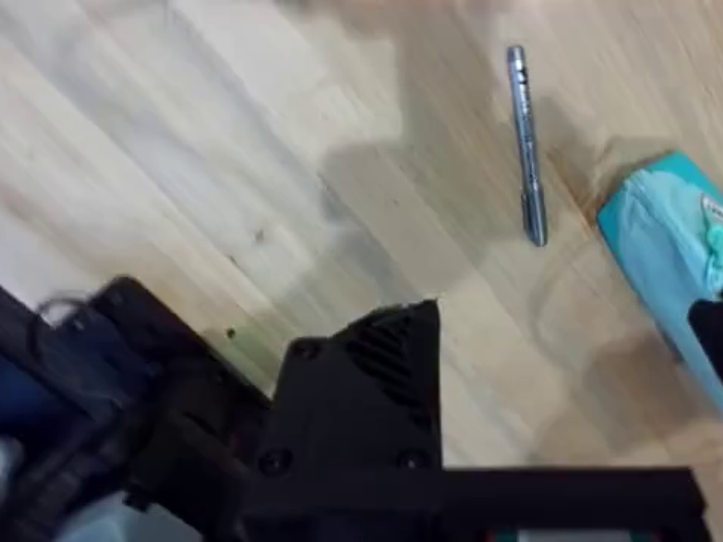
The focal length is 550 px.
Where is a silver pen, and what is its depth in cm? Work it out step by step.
Pixel: (532, 190)
Edge pixels: (517, 45), (537, 246)
Size in pixels = sqrt((537 - 517)**2 + (246 - 45)**2) = 202 px
Physical size ~ 14.2 cm
Distance from the camera = focal length * physical size / size in pixels = 550 * 14.2 / 202 = 38.7 cm
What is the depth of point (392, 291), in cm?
42.3
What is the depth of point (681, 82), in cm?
39.3
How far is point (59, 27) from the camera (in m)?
0.323
